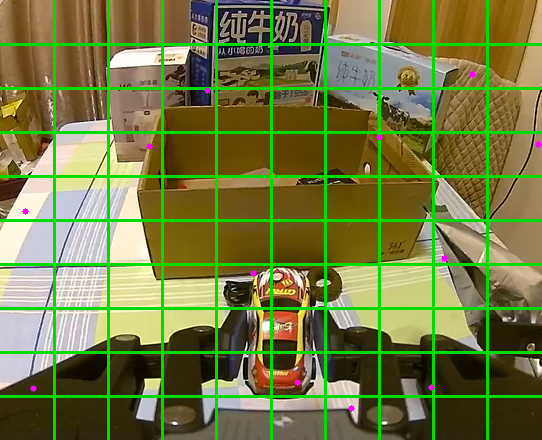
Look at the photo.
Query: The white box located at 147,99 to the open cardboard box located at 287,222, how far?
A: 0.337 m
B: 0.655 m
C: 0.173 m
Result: A: 0.337 m
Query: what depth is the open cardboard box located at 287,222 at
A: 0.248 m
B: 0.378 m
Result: B: 0.378 m
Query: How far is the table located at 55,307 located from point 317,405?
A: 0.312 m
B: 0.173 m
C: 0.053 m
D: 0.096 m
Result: A: 0.312 m
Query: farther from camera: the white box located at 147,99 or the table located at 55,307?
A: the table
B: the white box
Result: B: the white box
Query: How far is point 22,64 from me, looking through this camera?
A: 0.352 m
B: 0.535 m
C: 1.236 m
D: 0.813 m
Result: C: 1.236 m
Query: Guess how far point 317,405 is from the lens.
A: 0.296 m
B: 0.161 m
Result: A: 0.296 m
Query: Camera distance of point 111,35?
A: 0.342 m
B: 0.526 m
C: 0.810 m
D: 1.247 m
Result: D: 1.247 m
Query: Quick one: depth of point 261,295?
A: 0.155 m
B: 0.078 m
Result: A: 0.155 m
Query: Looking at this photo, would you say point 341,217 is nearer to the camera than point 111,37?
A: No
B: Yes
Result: B: Yes
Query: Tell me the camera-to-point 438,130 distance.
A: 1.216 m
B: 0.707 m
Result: B: 0.707 m
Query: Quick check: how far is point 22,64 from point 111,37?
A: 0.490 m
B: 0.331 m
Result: A: 0.490 m
